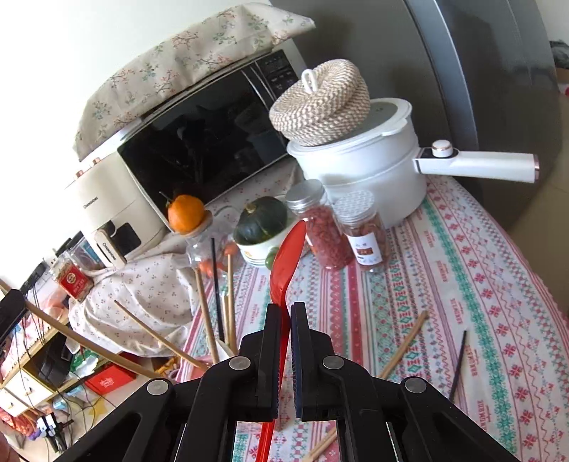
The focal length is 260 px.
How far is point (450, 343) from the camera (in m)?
0.25
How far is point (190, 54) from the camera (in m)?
0.43
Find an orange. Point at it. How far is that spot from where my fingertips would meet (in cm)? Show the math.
Where the fingertips would meet: at (287, 310), depth ≈ 12.9 cm
Orange: at (186, 213), depth ≈ 49.4 cm
Ahead = object depth − fingertip depth = 49.4 − 12.9 = 36.5 cm
Right of the fingertips ≈ -20.0 cm
Down from the fingertips ≈ -8.7 cm
Distance = √(ahead² + right² + down²) = √(36.5² + (-20.0)² + (-8.7)²) = 42.5 cm
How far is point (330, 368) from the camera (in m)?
0.07
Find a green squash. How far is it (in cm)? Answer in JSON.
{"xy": [261, 220], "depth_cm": 48.1}
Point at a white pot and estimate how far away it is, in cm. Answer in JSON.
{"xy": [363, 167], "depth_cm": 36.9}
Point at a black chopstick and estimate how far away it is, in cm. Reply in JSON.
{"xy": [460, 359], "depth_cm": 22.4}
